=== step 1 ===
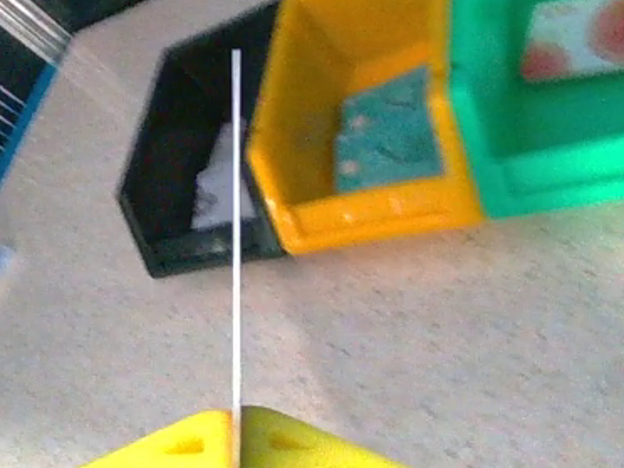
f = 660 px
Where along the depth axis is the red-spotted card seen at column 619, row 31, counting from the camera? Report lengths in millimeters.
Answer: Approximately 363 millimetres.
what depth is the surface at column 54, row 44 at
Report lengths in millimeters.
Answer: 892 millimetres or so.
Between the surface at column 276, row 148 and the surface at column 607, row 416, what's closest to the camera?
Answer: The surface at column 607, row 416 is closest.
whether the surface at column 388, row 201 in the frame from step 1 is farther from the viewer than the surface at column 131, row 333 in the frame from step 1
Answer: no
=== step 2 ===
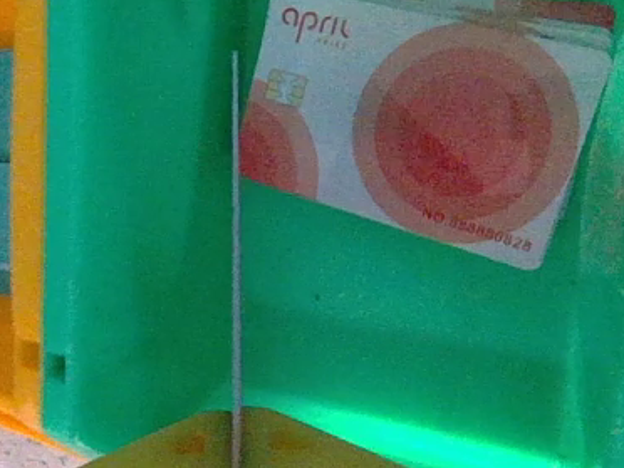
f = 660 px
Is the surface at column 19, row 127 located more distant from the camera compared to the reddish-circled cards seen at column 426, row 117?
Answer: no
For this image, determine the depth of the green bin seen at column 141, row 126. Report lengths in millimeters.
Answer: It's roughly 152 millimetres from the lens.
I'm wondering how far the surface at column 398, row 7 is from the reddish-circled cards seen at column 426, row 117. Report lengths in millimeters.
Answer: ~30 millimetres
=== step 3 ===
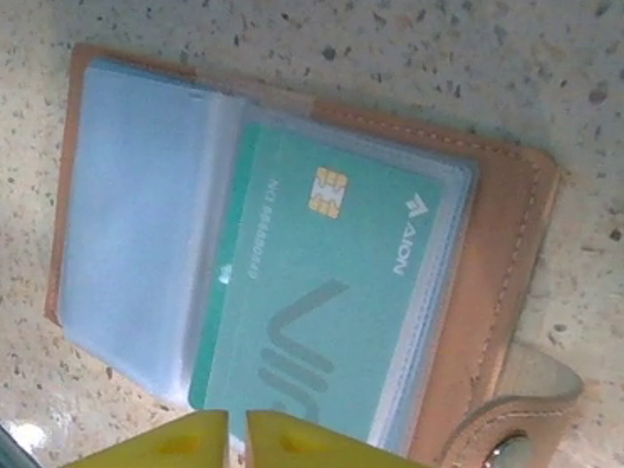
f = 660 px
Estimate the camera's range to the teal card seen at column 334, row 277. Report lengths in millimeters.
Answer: 160 millimetres or so.
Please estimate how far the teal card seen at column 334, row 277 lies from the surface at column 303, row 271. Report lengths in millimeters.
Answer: roughly 9 millimetres
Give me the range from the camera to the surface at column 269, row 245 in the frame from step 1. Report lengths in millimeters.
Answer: 404 millimetres or so.
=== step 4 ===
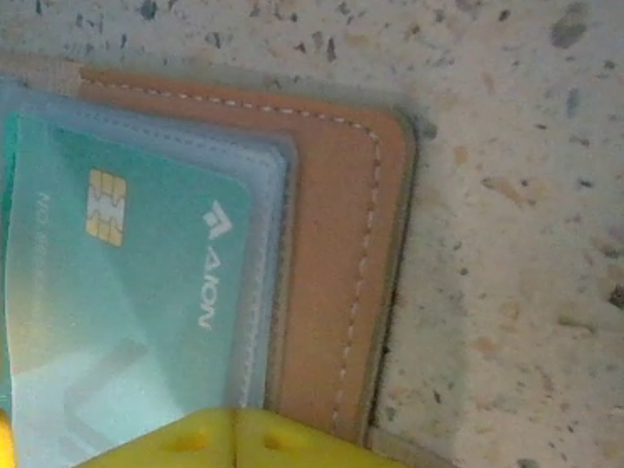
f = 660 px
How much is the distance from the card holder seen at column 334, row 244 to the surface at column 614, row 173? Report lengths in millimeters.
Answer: About 32 millimetres, straight-line.
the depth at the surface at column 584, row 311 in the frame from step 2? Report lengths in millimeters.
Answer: Looks like 162 millimetres.
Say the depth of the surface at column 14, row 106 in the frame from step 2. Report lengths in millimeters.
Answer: Close to 138 millimetres.
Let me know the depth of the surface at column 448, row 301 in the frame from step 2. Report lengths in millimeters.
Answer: It's 186 millimetres away.
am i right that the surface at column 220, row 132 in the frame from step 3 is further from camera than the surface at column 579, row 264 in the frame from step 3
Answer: yes
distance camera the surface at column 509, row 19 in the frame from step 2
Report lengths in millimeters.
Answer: Its depth is about 165 millimetres.
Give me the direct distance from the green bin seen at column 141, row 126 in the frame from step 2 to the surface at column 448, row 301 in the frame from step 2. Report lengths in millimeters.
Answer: Roughly 95 millimetres in a straight line.
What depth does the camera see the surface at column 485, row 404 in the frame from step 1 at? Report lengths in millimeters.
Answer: Maybe 323 millimetres.
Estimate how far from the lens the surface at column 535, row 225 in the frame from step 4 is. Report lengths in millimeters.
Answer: Around 74 millimetres.
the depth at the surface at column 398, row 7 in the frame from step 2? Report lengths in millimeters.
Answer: Roughly 171 millimetres.
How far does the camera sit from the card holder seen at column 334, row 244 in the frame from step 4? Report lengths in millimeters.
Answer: The depth is 85 millimetres.
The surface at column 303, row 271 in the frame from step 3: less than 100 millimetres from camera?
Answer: no
